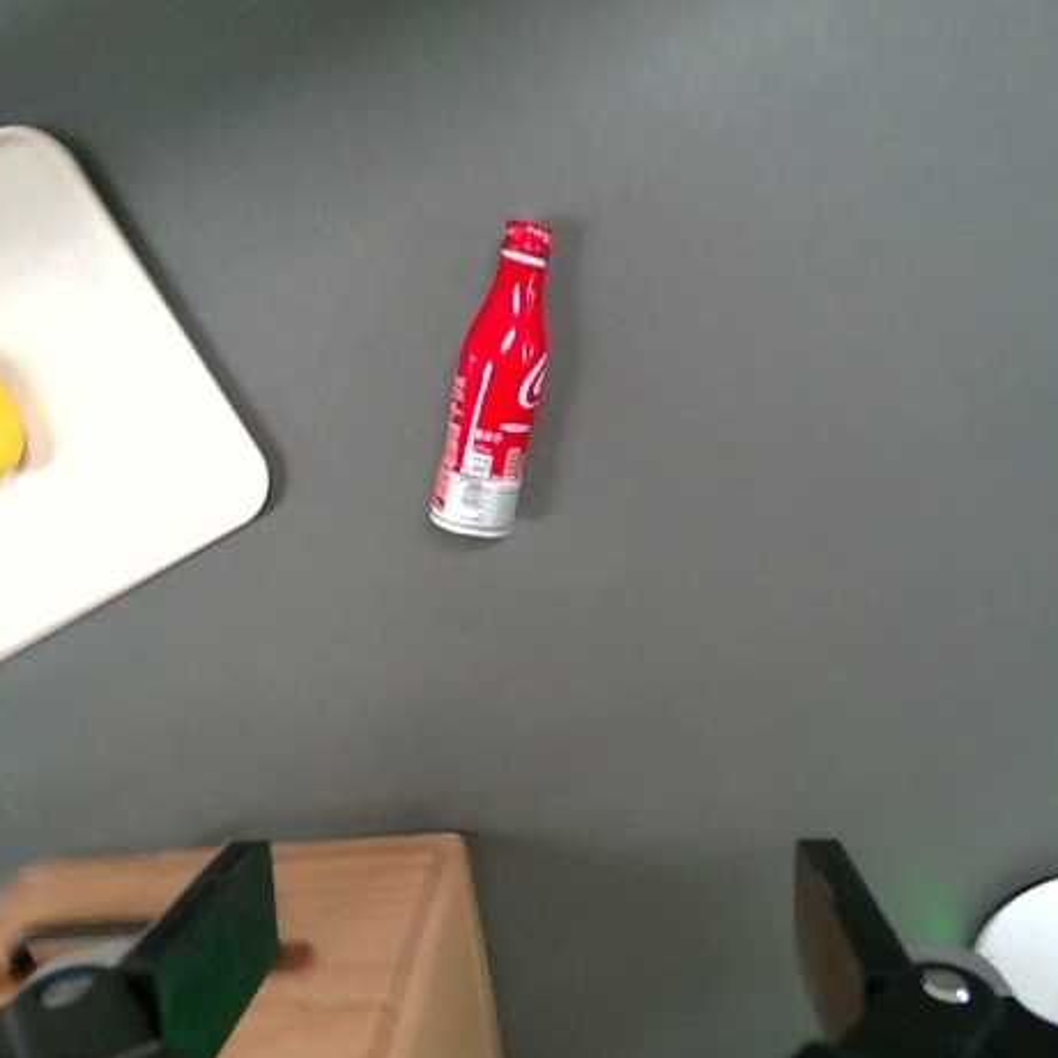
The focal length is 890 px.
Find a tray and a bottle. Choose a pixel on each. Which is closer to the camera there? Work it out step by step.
Tray: pixel (88, 507), depth ≈ 57.5 cm
Bottle: pixel (491, 382), depth ≈ 49.8 cm
Compare the depths: 49.8 < 57.5
Closer to the camera: bottle
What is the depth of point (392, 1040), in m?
0.461
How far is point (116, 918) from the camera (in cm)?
57.2
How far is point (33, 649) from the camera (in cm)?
59.8
